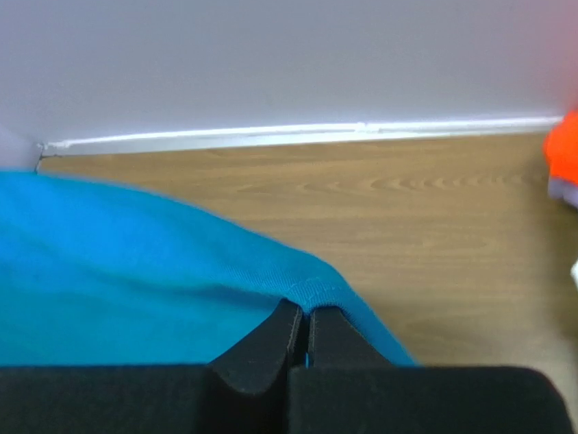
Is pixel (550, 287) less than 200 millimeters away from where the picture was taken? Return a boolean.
False
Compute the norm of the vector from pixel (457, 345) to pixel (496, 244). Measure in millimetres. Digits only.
118
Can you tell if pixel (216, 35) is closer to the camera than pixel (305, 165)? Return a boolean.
True
